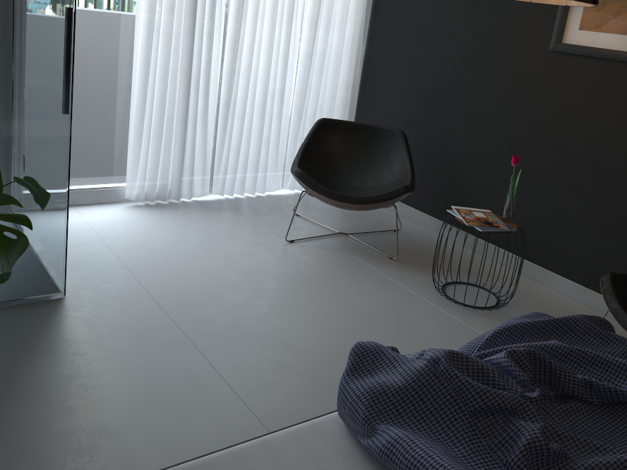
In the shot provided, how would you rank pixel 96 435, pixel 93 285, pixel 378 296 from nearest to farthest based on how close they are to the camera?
pixel 96 435 < pixel 93 285 < pixel 378 296

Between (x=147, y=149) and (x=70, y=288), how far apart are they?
1.34m

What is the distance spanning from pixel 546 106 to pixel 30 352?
293 centimetres

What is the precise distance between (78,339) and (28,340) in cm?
18

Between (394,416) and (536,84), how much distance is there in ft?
9.03

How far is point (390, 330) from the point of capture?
296cm

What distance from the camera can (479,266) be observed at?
153 inches

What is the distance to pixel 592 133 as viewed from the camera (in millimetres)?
3364

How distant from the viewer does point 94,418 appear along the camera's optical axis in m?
2.12

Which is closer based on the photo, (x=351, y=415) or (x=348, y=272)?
(x=351, y=415)

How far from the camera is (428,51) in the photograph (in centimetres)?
423

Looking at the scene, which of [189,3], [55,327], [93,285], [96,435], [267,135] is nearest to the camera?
[96,435]

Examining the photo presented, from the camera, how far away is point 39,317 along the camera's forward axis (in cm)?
266

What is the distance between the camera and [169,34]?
12.4ft

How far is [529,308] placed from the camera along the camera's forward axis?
341 cm

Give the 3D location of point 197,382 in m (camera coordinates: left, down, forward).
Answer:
(0.43, 0.54, 2.38)

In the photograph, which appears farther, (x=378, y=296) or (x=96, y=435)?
(x=378, y=296)

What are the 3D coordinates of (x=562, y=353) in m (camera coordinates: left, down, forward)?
(-0.64, 0.30, 1.66)

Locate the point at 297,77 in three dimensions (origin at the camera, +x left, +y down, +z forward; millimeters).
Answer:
(117, -1164, 4515)

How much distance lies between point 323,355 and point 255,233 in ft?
4.56

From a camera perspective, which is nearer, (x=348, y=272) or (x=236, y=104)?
(x=348, y=272)

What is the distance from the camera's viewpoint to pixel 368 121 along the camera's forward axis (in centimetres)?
480

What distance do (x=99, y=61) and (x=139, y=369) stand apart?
217 cm
